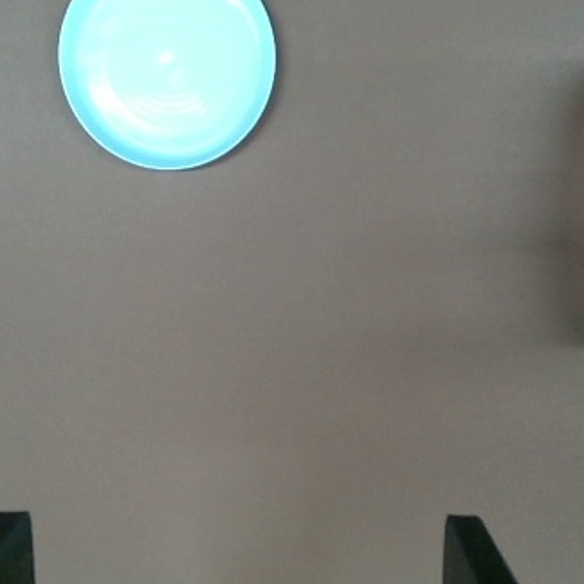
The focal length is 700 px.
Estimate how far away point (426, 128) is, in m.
0.611
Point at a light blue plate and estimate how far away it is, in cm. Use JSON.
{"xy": [164, 35], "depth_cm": 59.8}
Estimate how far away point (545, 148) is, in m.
0.611
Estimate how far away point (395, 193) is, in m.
0.623
